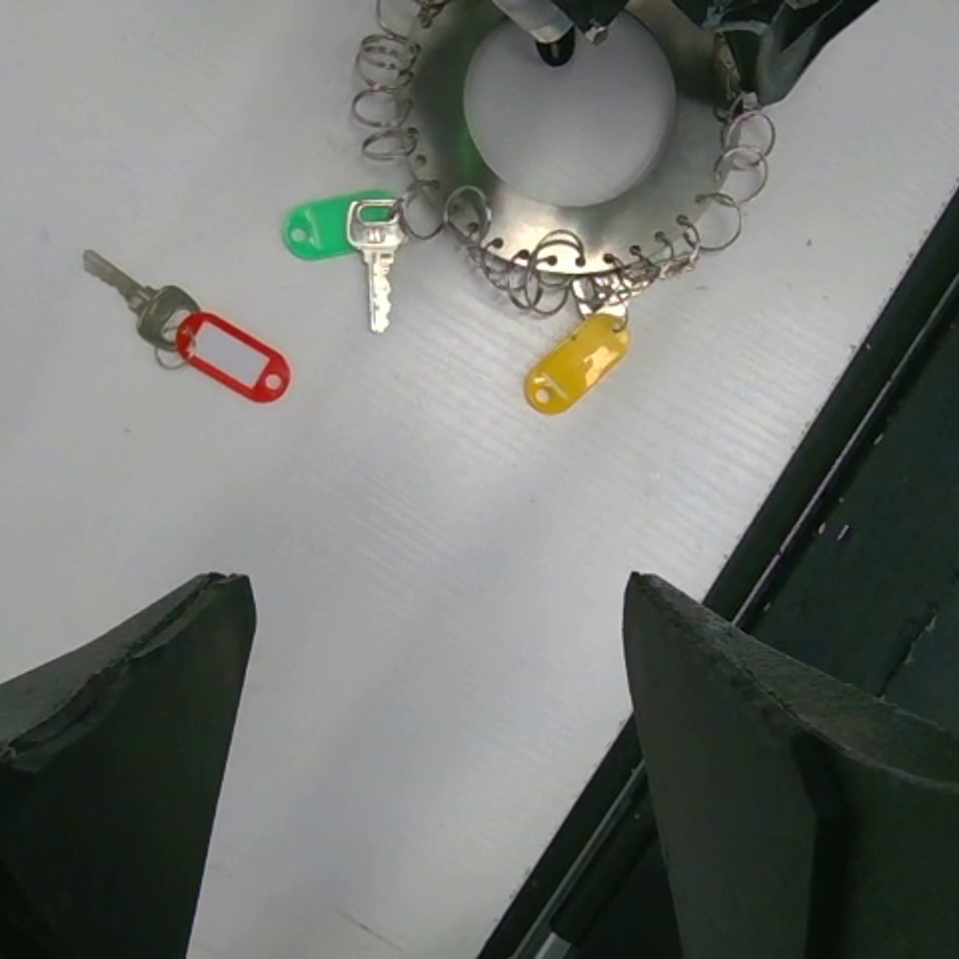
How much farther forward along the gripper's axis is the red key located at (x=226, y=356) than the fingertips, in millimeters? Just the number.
182
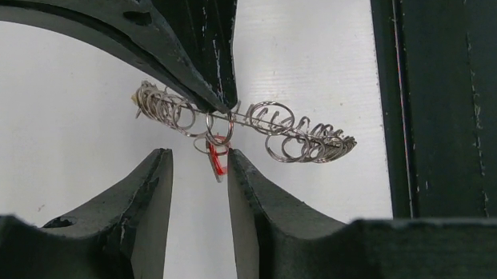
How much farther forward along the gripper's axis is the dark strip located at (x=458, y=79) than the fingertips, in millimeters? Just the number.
179
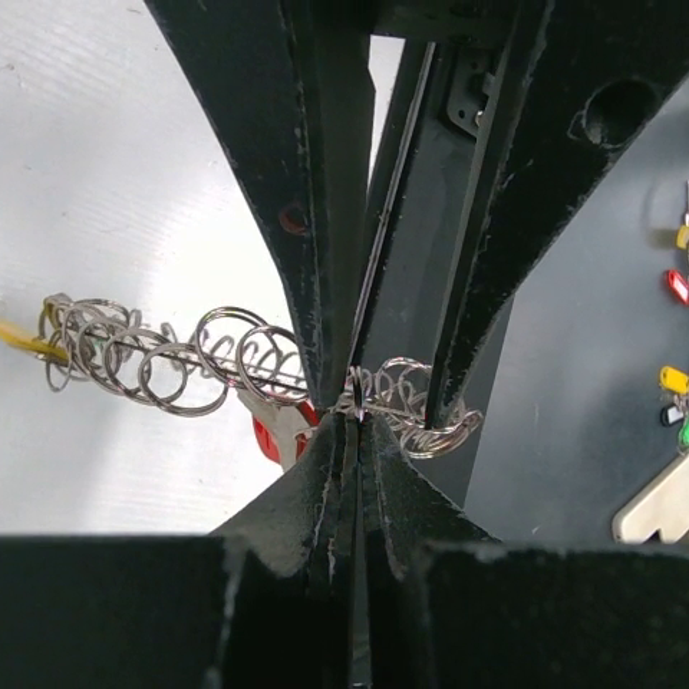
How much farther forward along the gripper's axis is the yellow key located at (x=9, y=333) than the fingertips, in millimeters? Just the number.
116
